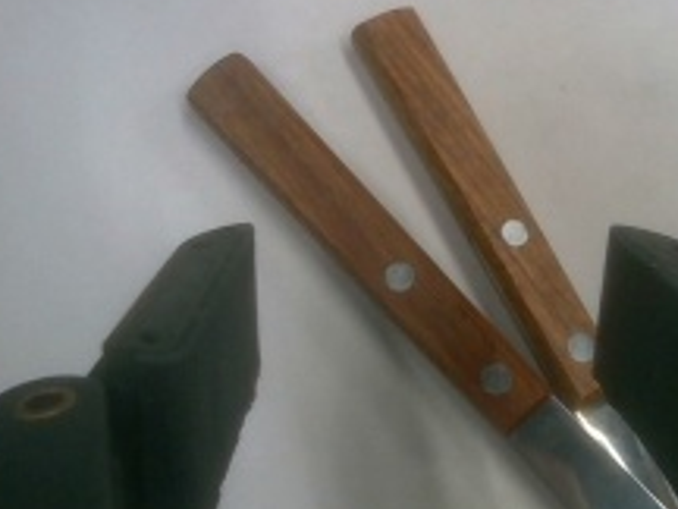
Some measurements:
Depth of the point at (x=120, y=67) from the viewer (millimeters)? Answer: 158
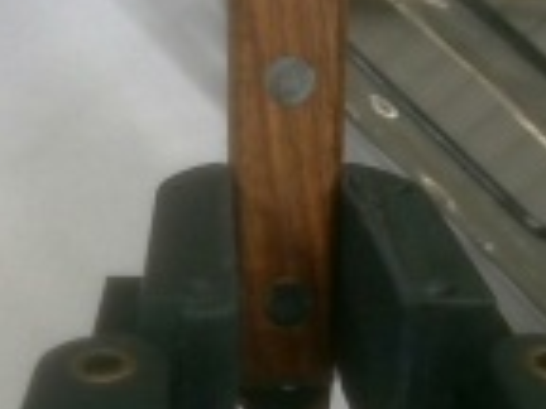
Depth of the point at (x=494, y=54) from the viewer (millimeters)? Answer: 145
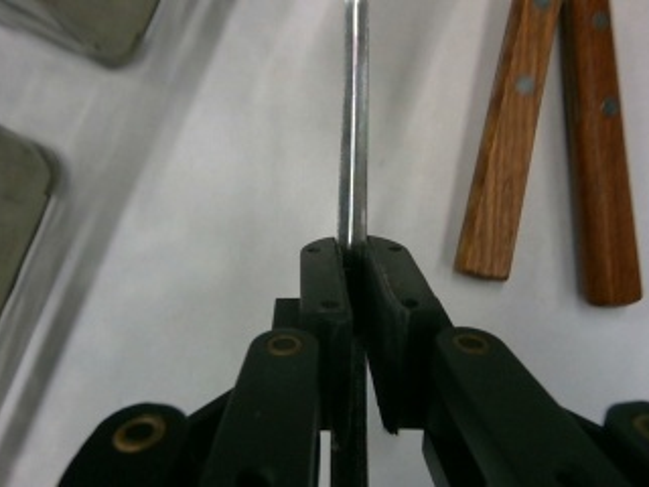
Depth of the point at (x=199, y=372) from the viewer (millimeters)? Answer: 142
